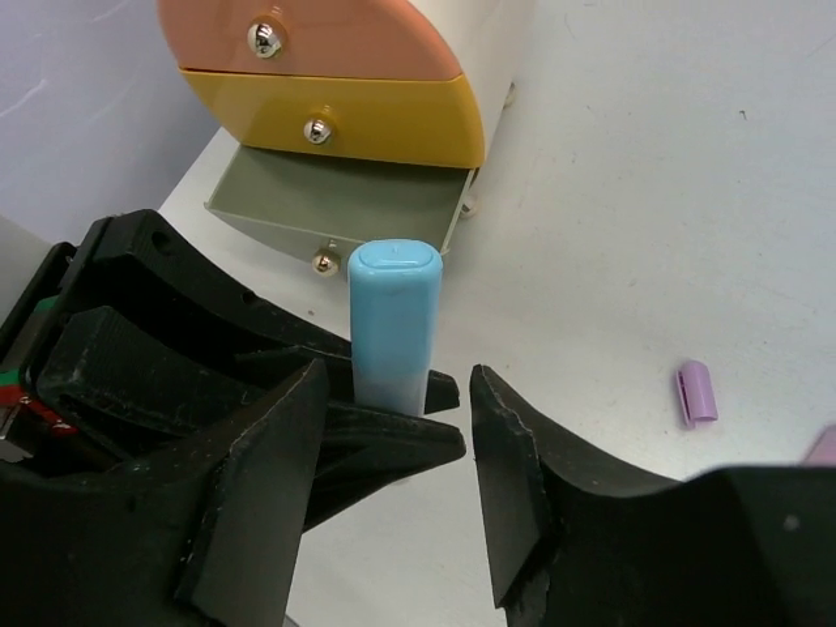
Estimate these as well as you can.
Next: overall length of the purple cap located at <692, 378>. (in metres)
0.041 m

Tell me the distance from the camera to the purple cap located at <692, 378>. (in metres)
0.345 m

